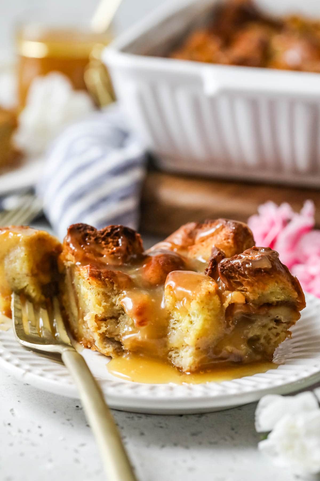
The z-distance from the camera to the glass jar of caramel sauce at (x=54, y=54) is 847 millimetres.
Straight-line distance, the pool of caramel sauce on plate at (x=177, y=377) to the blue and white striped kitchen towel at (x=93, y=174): 282 millimetres.
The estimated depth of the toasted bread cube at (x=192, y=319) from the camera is 418 millimetres.
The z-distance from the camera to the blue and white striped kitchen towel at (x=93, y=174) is 672 millimetres.
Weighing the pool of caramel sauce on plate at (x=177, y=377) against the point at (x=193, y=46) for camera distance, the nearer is the pool of caramel sauce on plate at (x=177, y=377).
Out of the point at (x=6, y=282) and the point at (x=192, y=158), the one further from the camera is the point at (x=192, y=158).
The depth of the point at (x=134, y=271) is 447 millimetres.
